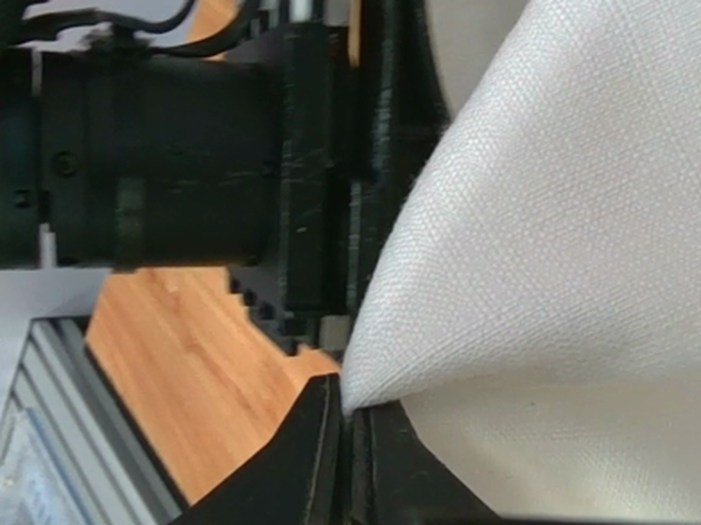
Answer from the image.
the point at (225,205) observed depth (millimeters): 195
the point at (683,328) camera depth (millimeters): 147
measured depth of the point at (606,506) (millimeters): 239
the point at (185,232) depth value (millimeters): 196
